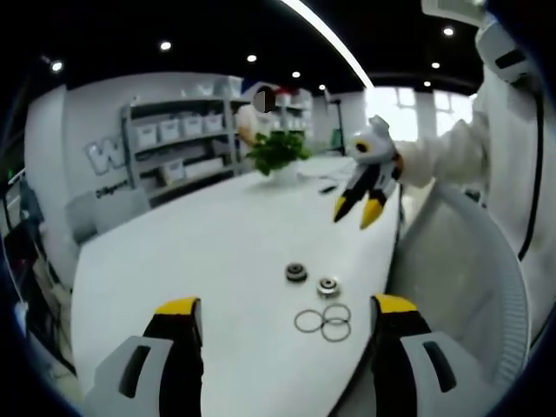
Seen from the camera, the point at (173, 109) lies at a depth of 76.4 inches.
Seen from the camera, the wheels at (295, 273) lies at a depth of 13.2 inches.
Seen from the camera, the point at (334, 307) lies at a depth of 10.5 inches.
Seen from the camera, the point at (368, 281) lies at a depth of 12.0 inches.
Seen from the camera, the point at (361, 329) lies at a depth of 8.5 inches.
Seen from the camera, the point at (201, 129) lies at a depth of 83.2 inches.
